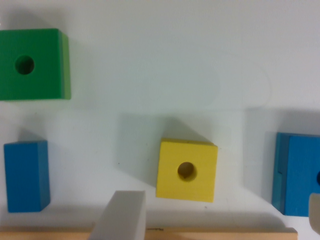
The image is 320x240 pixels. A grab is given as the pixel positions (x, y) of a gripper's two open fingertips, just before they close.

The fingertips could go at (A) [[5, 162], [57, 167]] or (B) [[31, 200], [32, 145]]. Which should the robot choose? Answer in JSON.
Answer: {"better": "A", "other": "too_narrow"}

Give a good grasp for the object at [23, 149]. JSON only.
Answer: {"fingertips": [[3, 174], [59, 171]]}

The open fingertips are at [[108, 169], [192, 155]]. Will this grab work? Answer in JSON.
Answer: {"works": false, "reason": "finger_hits_object"}

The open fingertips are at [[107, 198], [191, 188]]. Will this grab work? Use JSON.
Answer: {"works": false, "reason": "finger_hits_object"}

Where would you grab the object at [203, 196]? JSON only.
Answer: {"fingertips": [[146, 163], [223, 170]]}

